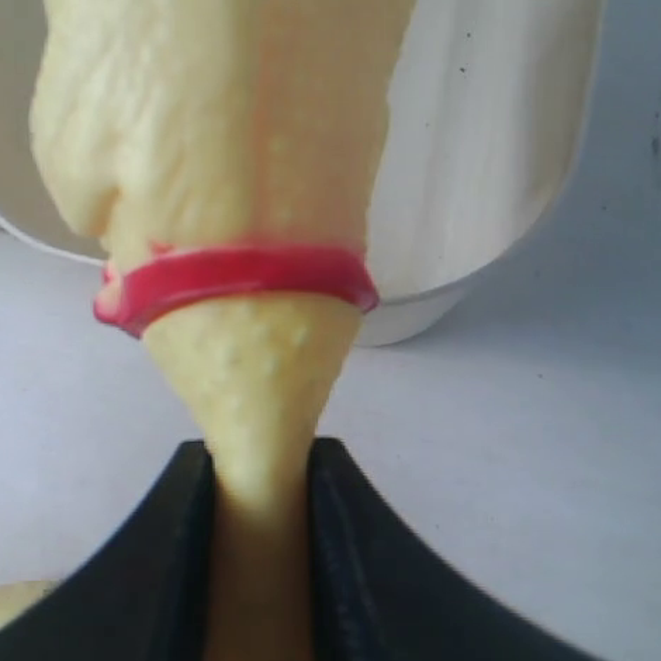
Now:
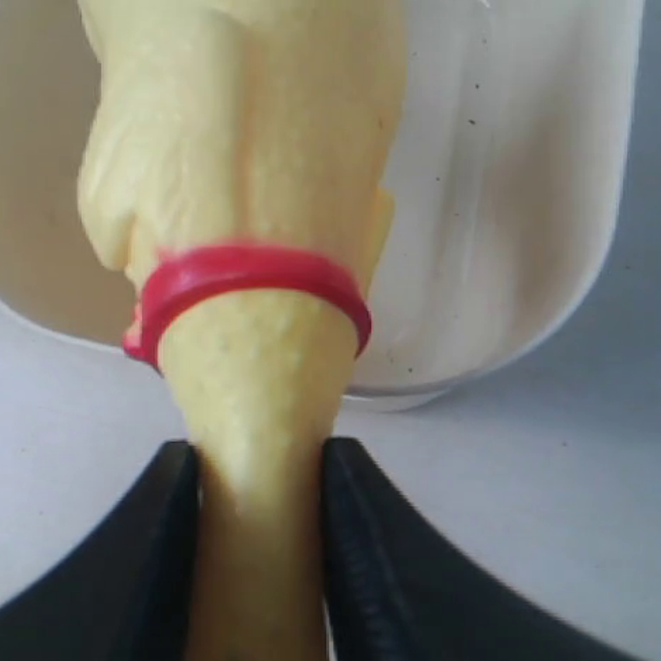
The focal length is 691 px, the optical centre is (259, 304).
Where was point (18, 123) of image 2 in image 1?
[17, 64]
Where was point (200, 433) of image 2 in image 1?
moved
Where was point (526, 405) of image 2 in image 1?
[506, 341]
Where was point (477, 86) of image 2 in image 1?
[462, 33]
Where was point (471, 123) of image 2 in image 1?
[456, 69]
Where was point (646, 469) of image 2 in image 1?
[618, 397]
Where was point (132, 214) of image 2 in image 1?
moved
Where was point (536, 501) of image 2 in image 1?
[515, 429]
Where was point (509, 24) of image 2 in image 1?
out of view
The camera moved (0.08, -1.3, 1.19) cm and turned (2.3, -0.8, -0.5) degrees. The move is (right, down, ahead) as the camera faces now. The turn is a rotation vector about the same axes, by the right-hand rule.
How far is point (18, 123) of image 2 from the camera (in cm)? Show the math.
In image 1: (17, 64)
Lens distortion: small
Without the rotation = (17, 64) rotated by (-2.3, 0.8, 0.5) degrees = (33, 94)
Shift in y = 94 - 123 = -29 px
Pixels from centre = 94 - 304 = -210 px
Depth = (focal length * move down - pixels from centre * move ahead) / shift = (691 * (-1.3) - (-210) * 1.19) / (-29) = (-898.3 - (-249.9)) / (-29) = -648.4 / (-29) = 22.4 cm
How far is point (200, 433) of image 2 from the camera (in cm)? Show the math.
In image 1: it moved, so can't triangulate
Depth ~ 10.4 cm
